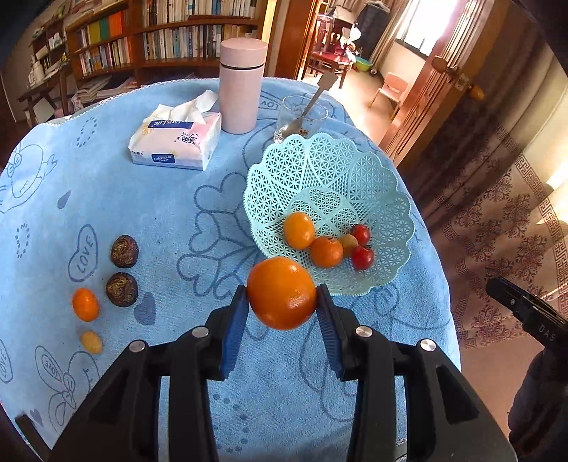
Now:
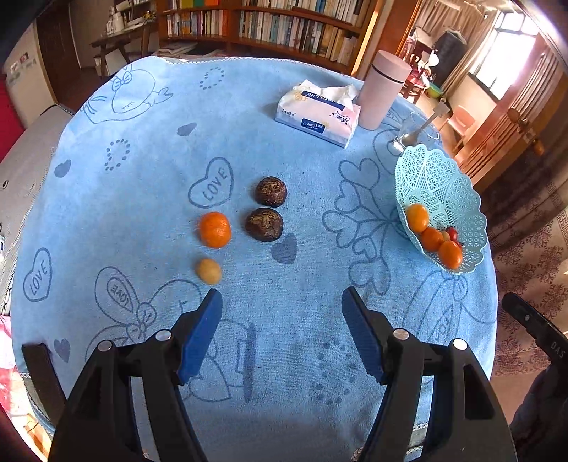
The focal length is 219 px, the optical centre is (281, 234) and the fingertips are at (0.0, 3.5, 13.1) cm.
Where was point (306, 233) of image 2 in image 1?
[162, 288]
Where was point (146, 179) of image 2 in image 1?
[42, 261]
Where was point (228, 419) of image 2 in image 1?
out of view
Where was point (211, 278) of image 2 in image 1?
[96, 348]
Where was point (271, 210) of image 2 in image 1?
[122, 274]
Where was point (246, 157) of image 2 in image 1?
[106, 217]
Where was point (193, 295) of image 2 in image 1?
[90, 363]
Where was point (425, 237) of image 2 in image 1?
[315, 253]
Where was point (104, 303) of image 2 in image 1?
[44, 376]
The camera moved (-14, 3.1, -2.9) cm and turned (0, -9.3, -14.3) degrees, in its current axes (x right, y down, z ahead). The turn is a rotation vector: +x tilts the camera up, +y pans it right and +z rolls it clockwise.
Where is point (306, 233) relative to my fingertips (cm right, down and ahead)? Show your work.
Same point in image 1: (162, 288)
Lens distortion: too large to triangulate
Depth by eye: about 26.6 cm
Right of the camera = (x - centre x) * depth / focal length = (306 - 281) * 26.6 / 219 = 3.0 cm
Down from the camera = (y - centre y) * depth / focal length = (233 - 234) * 26.6 / 219 = -0.1 cm
Offset = (right, down, depth) - fingertips = (3.0, -0.1, 26.6) - (0.0, 3.5, 13.1) = (3.0, -3.6, 13.5) cm
Is that point where the fingertips would close? no
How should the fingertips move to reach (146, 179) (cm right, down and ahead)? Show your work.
Same point in image 1: (42, 261)
Lens distortion: too large to triangulate
Depth by eye: about 25.8 cm
Right of the camera: about -19.1 cm
Down from the camera: about -7.8 cm
Offset = (right, down, depth) - fingertips = (-19.1, -7.8, 25.8) - (0.0, 3.5, 13.1) = (-19.1, -11.3, 12.7) cm
Is that point where the fingertips would close? no
